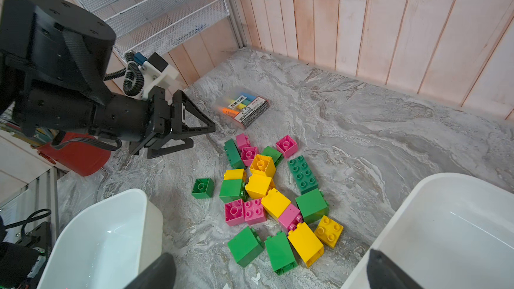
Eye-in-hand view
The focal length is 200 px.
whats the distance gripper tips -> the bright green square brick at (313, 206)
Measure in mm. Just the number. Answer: 210
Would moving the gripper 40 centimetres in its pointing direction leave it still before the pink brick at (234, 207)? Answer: No.
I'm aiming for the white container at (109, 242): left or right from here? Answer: left
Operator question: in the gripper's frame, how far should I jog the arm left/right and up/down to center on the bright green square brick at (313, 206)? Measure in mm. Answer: 68 right; 114 down
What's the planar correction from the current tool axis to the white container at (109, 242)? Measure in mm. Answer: 301 left; 230 down
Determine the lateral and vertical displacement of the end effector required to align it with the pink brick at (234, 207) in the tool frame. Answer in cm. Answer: 5.6 left; 14.4 down
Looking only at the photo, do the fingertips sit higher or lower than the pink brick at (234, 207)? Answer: Lower.
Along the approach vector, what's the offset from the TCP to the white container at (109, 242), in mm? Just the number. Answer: 203
